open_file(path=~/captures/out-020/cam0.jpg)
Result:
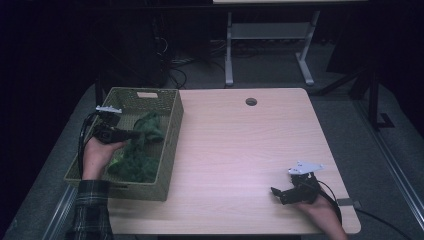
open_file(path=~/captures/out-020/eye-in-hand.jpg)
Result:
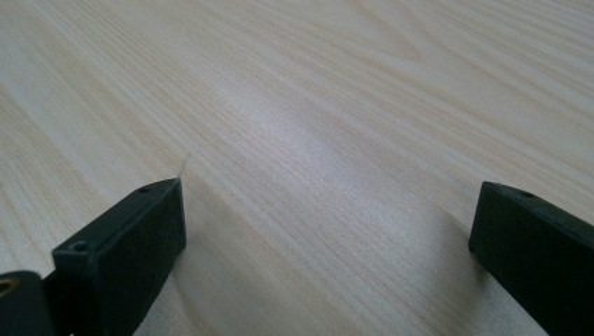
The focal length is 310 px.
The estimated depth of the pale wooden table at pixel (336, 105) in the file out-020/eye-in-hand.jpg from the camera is 5 in.
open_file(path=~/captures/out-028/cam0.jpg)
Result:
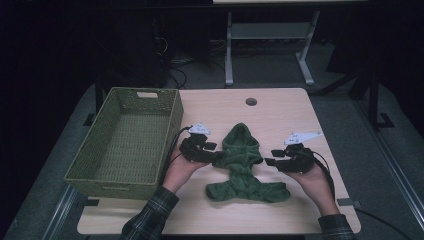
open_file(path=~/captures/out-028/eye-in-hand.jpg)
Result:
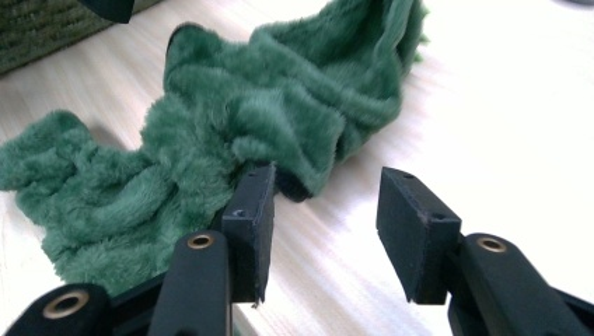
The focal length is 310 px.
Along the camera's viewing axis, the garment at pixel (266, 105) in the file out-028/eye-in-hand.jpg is 6 in out.
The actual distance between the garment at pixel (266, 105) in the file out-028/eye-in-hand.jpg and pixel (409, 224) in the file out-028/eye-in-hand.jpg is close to 4 in.
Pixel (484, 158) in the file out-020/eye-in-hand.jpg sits 4 in from the camera.
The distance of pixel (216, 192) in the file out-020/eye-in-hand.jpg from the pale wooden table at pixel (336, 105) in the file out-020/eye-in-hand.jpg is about 2 in.
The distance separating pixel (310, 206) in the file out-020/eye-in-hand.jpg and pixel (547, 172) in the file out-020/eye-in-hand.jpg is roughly 3 in.
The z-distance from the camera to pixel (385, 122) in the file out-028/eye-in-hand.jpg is 6 in.
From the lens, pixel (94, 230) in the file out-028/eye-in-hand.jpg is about 6 in away.
